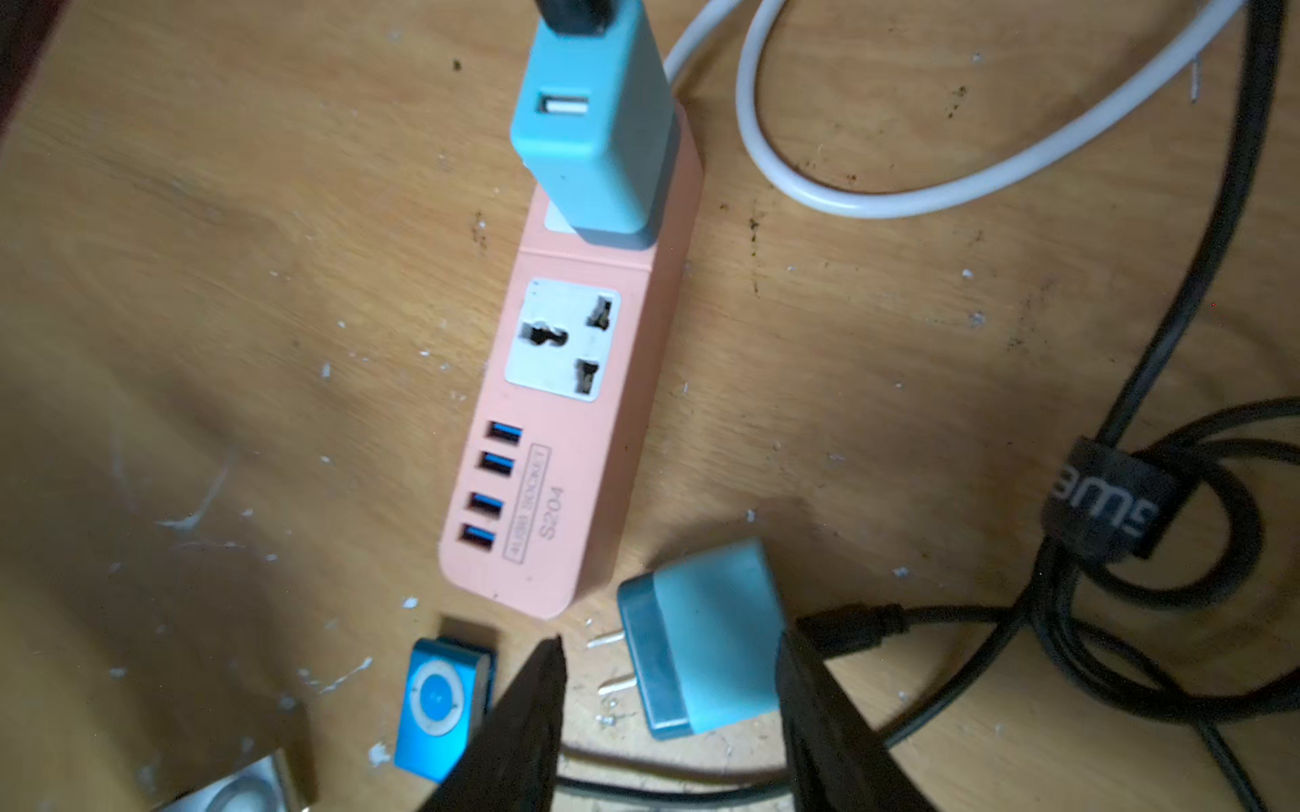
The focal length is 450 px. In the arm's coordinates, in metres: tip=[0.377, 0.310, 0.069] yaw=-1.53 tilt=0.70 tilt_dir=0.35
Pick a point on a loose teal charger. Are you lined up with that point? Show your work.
Loose teal charger: pixel (704, 633)
Going straight down, the gripper lands at: (689, 624)
Offset right in the picture ≈ 0.004 m
Offset up in the picture ≈ -0.001 m
Picture right, in the arm's axes = (cos(yaw), sin(yaw)) = (cos(-1.53), sin(-1.53)) = (0.041, -0.999)
Picture up, in the arm's axes = (-sin(yaw), cos(yaw)) = (0.999, 0.041)
Move = offset right * picture right + offset up * picture up = 0.004 * (0.041, -0.999) + (-0.001) * (0.999, 0.041) = (-0.001, -0.004) m
Goal = tip + move = (0.377, 0.310) + (-0.001, -0.004) = (0.376, 0.306) m
Length of the move = sqrt((-0.001)^2 + (-0.004)^2) = 0.004 m
Lined up (within 0.02 m)? 0.004 < 0.02, so yes
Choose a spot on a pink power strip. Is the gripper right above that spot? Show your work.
Pink power strip: pixel (583, 449)
Going straight down, the gripper lands at: (689, 624)
Offset right in the picture ≈ -0.031 m
Offset up in the picture ≈ 0.045 m
Picture right, in the arm's axes = (cos(yaw), sin(yaw)) = (cos(-1.53), sin(-1.53)) = (0.041, -0.999)
Picture up, in the arm's axes = (-sin(yaw), cos(yaw)) = (0.999, 0.041)
Move = offset right * picture right + offset up * picture up = -0.031 * (0.041, -0.999) + 0.045 * (0.999, 0.041) = (0.044, 0.033) m
Goal = tip + move = (0.377, 0.310) + (0.044, 0.033) = (0.421, 0.343) m
Length of the move = sqrt(0.044^2 + 0.033^2) = 0.055 m
Lined up (within 0.02 m)? 0.055 >= 0.02, so no
